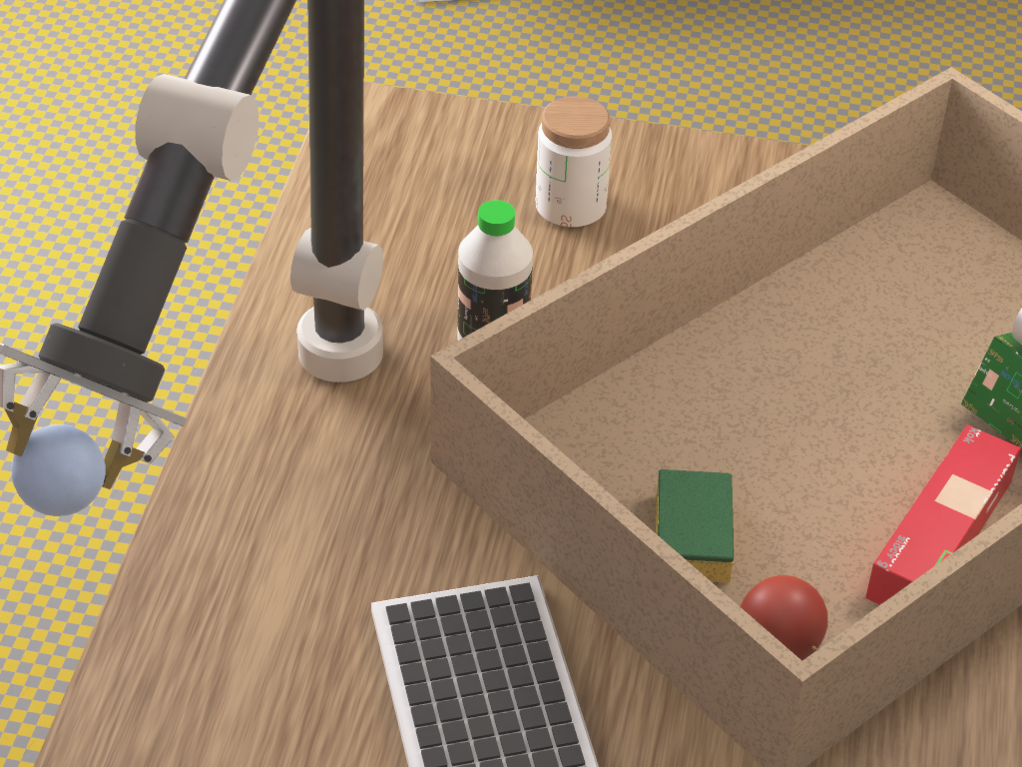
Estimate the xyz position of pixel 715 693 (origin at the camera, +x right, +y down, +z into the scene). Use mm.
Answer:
(146, 222, 1516)

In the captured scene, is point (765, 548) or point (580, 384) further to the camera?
point (580, 384)

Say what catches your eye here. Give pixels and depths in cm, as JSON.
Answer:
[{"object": "sponge", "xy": [698, 519], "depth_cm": 163.0}, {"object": "jar", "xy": [573, 162], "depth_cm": 186.2}]

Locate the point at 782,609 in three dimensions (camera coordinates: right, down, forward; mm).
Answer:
(196, 163, 1527)

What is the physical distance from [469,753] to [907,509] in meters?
0.427

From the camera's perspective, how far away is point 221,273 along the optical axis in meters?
2.840

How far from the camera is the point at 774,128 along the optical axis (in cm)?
309.2

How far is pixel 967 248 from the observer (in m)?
1.911

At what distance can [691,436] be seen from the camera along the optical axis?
1736 mm

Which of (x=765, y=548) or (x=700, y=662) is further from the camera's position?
(x=765, y=548)

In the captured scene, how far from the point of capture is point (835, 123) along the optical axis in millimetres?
3104

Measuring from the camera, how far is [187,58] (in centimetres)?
317.7

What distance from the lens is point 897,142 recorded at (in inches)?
74.67

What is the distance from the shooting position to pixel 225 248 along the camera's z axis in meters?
2.876

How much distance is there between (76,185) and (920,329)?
1.502 metres

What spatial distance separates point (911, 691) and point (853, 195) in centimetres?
52.1

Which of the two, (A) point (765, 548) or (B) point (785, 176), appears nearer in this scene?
(A) point (765, 548)

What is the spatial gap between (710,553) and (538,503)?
136mm
